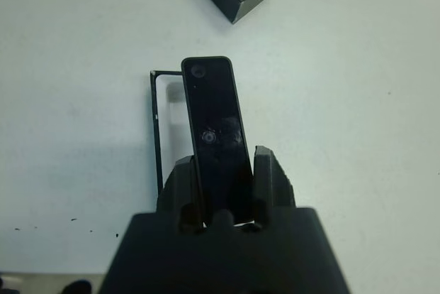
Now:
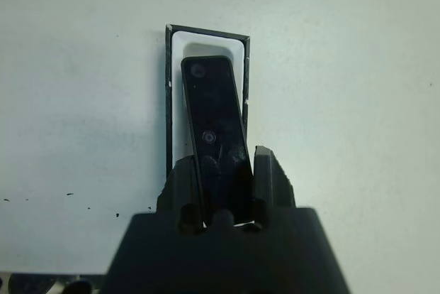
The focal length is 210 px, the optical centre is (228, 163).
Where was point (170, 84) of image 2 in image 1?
[156, 117]
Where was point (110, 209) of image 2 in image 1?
[109, 229]
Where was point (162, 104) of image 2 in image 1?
[151, 133]
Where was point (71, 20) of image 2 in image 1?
[71, 72]
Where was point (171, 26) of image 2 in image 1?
[154, 72]
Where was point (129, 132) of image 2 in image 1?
[124, 160]
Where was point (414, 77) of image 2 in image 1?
[372, 90]
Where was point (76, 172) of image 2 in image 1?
[78, 200]
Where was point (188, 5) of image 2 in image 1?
[168, 52]
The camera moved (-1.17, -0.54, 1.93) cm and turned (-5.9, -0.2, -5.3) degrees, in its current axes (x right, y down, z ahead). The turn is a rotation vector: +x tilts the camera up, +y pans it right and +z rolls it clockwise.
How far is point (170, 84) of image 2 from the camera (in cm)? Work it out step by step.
In image 1: (156, 117)
Lens distortion: small
With the camera's turn undone = (156, 117) rotated by (5.9, 0.2, 5.3) degrees = (160, 87)
Disparity in x = 160 - 170 = -10 px
Pixels from centre = 160 - 228 = -68 px
Depth = (focal length * move right - pixels from centre * move ahead) / disparity = (210 * (-1.17) - (-68) * 1.93) / (-10) = (-245.7 - (-131.24)) / (-10) = -114.46 / (-10) = 11.4 cm
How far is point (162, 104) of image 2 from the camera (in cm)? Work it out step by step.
In image 1: (151, 133)
Lens distortion: small
With the camera's turn undone = (151, 133) rotated by (5.9, 0.2, 5.3) degrees = (154, 103)
Disparity in x = 154 - 162 = -8 px, too small to triangulate
Depth ≈ 14.0 cm
